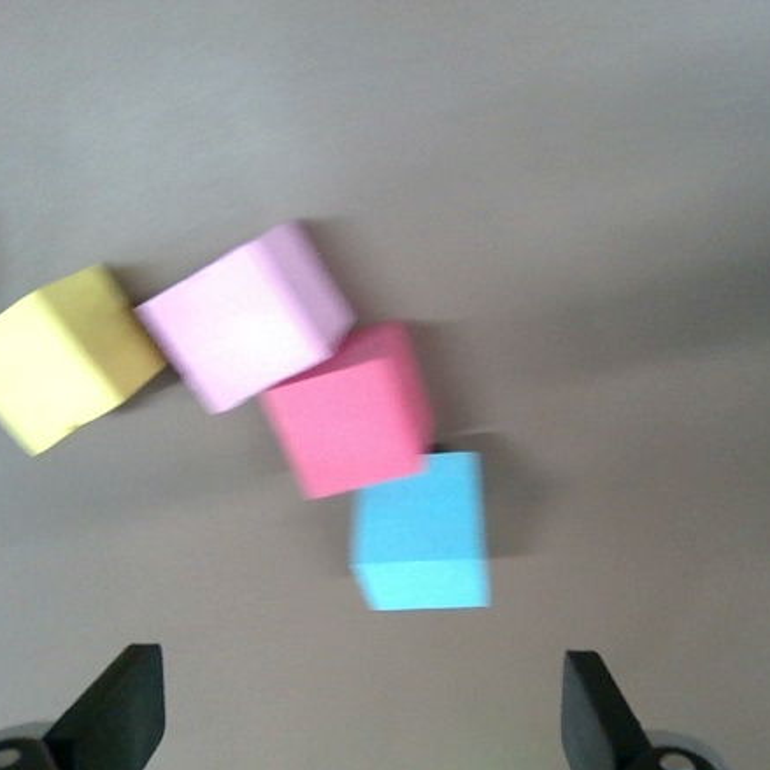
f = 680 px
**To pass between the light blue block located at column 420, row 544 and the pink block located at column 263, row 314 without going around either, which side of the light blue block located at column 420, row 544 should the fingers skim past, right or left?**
left

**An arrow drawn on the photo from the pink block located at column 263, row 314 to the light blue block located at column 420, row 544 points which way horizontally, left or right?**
right

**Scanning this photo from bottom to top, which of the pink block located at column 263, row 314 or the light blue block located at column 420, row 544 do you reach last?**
the pink block

